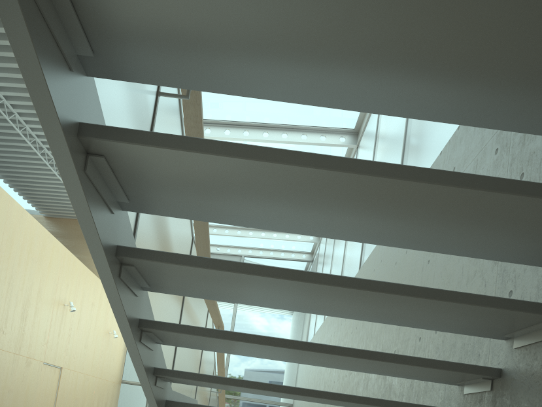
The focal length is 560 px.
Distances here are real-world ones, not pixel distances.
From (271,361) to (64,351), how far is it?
623cm

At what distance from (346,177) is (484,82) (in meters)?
0.36

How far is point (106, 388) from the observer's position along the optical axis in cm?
1285

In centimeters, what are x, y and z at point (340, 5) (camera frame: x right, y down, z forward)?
(13, -35, 120)

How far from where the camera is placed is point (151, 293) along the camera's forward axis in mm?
2551

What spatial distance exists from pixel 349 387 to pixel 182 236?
11.0 feet

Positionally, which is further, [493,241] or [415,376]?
[415,376]

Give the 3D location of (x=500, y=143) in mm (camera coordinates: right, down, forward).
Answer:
(1091, -263, 2885)

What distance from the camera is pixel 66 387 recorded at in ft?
33.3

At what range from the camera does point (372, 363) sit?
232cm

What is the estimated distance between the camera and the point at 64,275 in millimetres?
9878

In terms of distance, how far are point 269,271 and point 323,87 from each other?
2.11 ft

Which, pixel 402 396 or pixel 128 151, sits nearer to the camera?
pixel 128 151

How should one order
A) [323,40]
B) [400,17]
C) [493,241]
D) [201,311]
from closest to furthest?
[400,17]
[323,40]
[493,241]
[201,311]

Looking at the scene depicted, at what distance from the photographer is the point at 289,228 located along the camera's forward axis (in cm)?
186

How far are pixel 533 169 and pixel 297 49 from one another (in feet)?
4.92

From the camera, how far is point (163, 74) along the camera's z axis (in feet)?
4.84

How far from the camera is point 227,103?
28.9ft

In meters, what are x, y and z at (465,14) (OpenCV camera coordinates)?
(0.36, -0.33, 1.18)

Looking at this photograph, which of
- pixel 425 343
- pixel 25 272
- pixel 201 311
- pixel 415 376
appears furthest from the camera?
pixel 25 272

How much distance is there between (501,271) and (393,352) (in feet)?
6.03

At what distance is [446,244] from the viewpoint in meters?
1.81

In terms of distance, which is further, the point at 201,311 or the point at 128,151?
the point at 201,311
